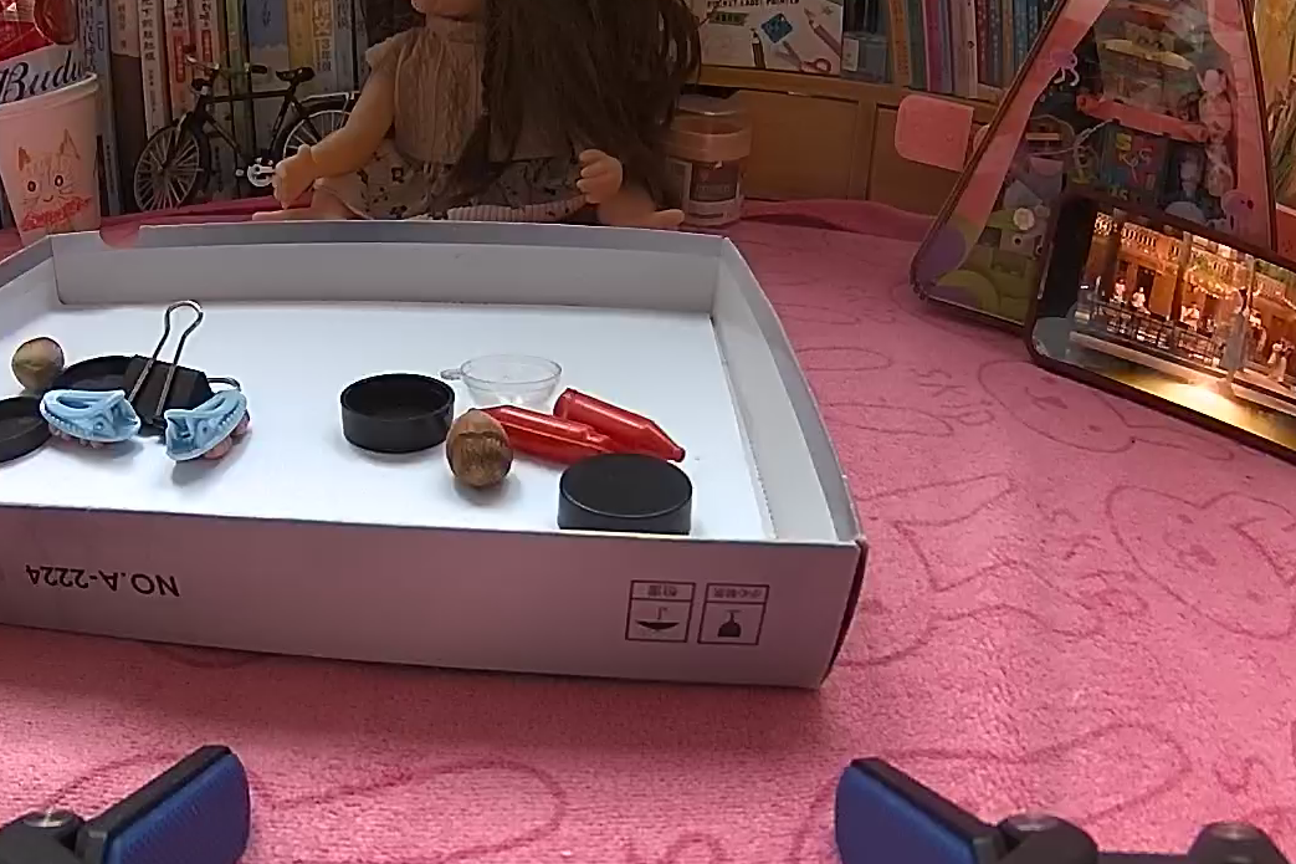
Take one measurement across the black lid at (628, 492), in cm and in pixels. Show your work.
True size ≈ 3.2 cm
Endpoints: (559, 489), (691, 496)
Apparent size = sqrt((691 - 559)^2 + (496 - 489)^2) = 132 px
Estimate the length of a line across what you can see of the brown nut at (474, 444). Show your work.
True size ≈ 2.1 cm
Endpoints: (463, 414), (492, 487)
Apparent size = sqrt((492 - 463)^2 + (487 - 414)^2) = 79 px
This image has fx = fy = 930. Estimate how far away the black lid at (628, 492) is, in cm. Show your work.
Distance from the camera = focal length * true size / apparent size = 930 * 3.2 / 132 = 22.5 cm
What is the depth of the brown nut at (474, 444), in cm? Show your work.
Distance from the camera = focal length * true size / apparent size = 930 * 2.1 / 79 = 24.7 cm
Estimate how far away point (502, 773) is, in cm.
16.4
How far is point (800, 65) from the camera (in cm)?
50.1
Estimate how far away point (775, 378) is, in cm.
25.3
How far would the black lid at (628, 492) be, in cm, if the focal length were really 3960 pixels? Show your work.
Distance from the camera = focal length * true size / apparent size = 3960 * 3.2 / 132 = 96.0 cm
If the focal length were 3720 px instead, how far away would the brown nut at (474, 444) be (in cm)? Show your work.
Distance from the camera = focal length * true size / apparent size = 3720 * 2.1 / 79 = 98.9 cm
